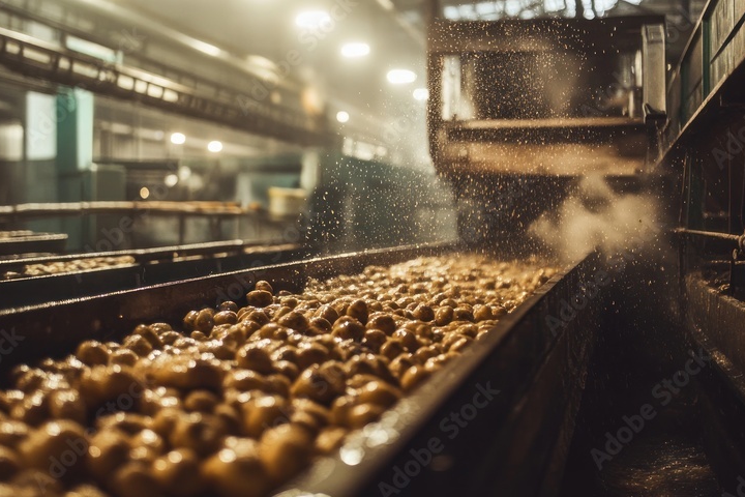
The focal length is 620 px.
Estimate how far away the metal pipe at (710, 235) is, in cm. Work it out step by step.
Edge pixels: (672, 230), (740, 239)
True size ≈ 36.6 cm
Apparent size = √((740 - 672)² + (239 - 230)²) = 69 px
Depth = focal length · true size / apparent size = 620 · 36.6 / 69 = 328.9 cm
